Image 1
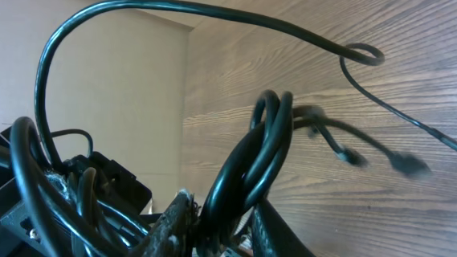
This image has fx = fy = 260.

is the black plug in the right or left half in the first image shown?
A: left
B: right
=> B
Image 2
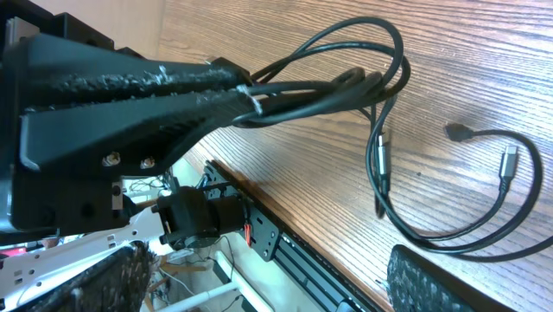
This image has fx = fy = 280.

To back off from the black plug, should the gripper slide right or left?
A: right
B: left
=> B
